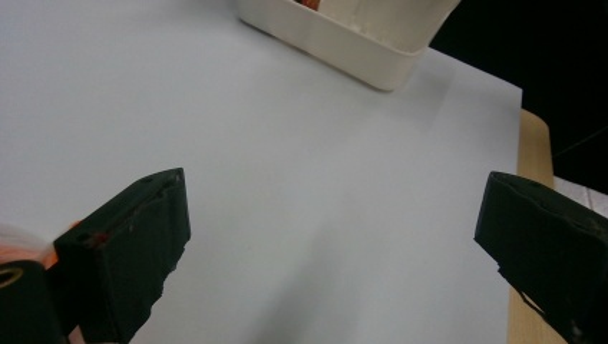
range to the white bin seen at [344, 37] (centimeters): 31
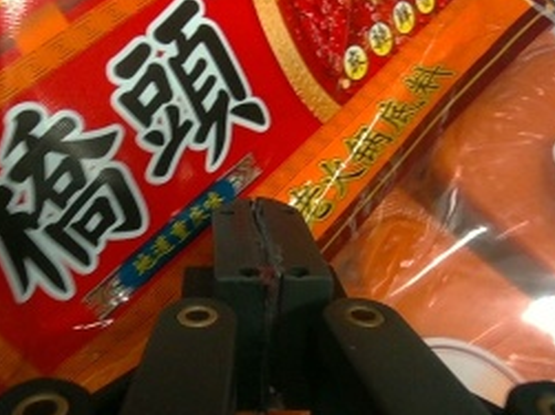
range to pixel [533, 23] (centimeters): 16
